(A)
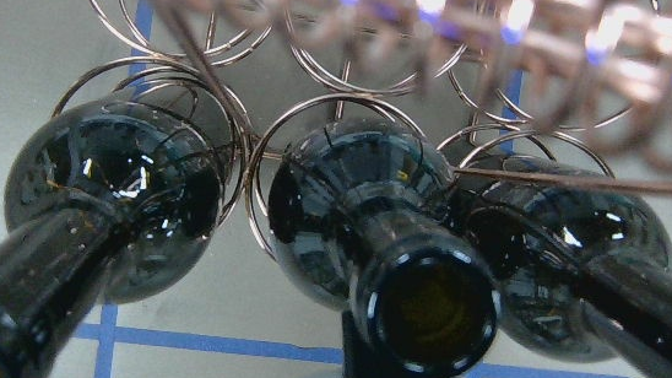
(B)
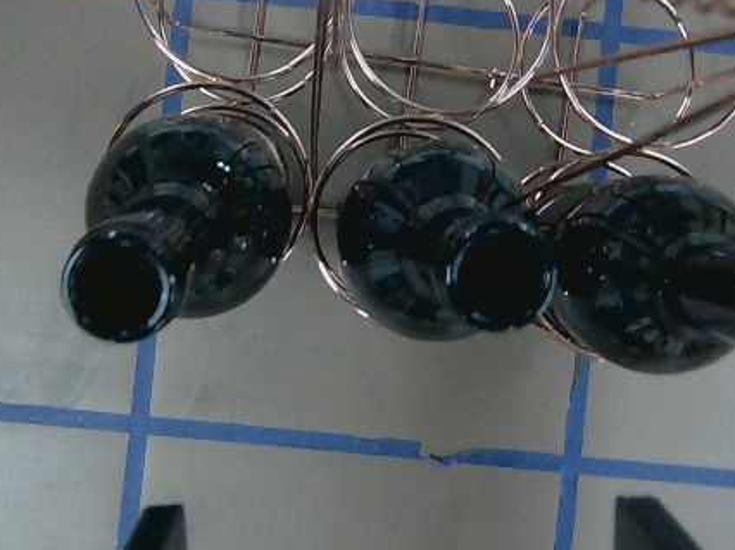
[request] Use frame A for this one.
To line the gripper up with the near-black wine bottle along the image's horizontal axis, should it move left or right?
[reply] right
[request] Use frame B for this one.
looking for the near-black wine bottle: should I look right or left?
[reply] left
